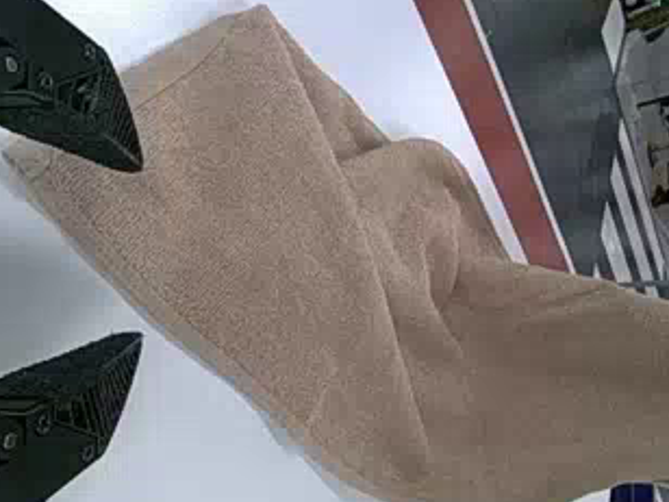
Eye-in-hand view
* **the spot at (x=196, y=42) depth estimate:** 9.8 inches.
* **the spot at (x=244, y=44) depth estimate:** 10.5 inches.
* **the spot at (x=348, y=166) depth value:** 12.7 inches.
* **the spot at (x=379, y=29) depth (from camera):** 15.6 inches.
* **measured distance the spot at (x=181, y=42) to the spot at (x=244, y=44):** 1.5 inches.
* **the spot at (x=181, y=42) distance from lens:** 9.6 inches.
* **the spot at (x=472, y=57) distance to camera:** 102.9 inches.
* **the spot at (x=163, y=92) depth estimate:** 9.1 inches.
